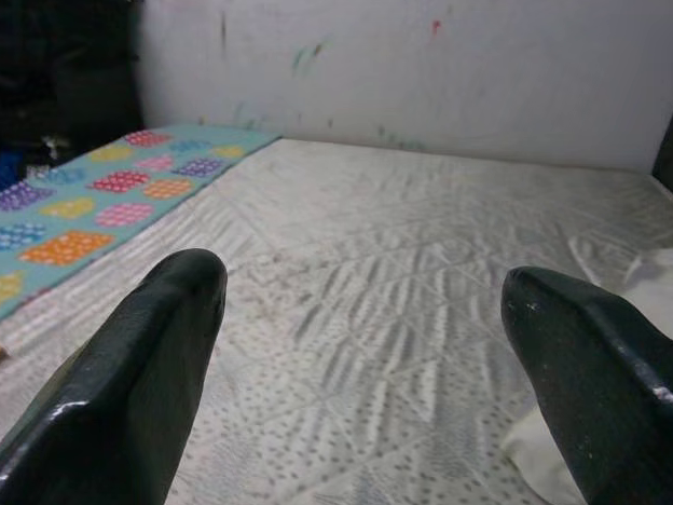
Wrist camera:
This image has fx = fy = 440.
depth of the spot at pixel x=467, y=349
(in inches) 26.1 in
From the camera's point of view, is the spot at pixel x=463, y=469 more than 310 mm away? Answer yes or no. yes
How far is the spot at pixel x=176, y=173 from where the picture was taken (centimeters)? 128.3 cm
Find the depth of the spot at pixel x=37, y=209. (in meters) 1.066 m
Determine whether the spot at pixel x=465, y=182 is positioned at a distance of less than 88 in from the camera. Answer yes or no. yes
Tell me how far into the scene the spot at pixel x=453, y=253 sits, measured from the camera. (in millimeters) 918 mm
